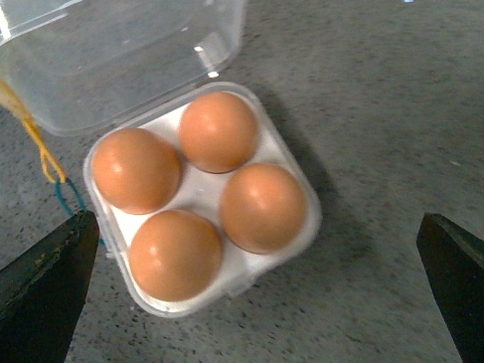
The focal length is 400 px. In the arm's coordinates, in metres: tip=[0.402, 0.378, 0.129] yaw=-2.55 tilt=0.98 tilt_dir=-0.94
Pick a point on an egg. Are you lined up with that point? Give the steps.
Egg: at (137, 169)
Spot straight below the gripper: (243, 271)
Error right in the image ~ -0.049 m
Error up in the image ~ 0.040 m
Image right, in the arm's axes = (cos(yaw), sin(yaw)) = (cos(-2.55), sin(-2.55)) = (-0.830, -0.558)
Image up, in the arm's axes = (-sin(yaw), cos(yaw)) = (0.558, -0.830)
Move = error right * image right + error up * image up = -0.049 * (-0.830, -0.558) + 0.040 * (0.558, -0.830) = (0.063, -0.006) m
Goal = tip + move = (0.402, 0.378) + (0.063, -0.006) = (0.465, 0.372) m
Distance to move = sqrt(0.063**2 + (-0.006)**2) = 0.063 m
Lined up (within 0.02 m)? 0.063 >= 0.02, so no
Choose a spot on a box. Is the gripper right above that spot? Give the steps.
Box: at (120, 71)
Spot straight below the gripper: (243, 271)
Error right in the image ~ -0.064 m
Error up in the image ~ 0.096 m
Image right, in the arm's axes = (cos(yaw), sin(yaw)) = (cos(-2.55), sin(-2.55)) = (-0.830, -0.558)
Image up, in the arm's axes = (-sin(yaw), cos(yaw)) = (0.558, -0.830)
Move = error right * image right + error up * image up = -0.064 * (-0.830, -0.558) + 0.096 * (0.558, -0.830) = (0.107, -0.044) m
Goal = tip + move = (0.402, 0.378) + (0.107, -0.044) = (0.509, 0.334) m
Distance to move = sqrt(0.107**2 + (-0.044)**2) = 0.116 m
Lined up (within 0.02 m)? 0.116 >= 0.02, so no
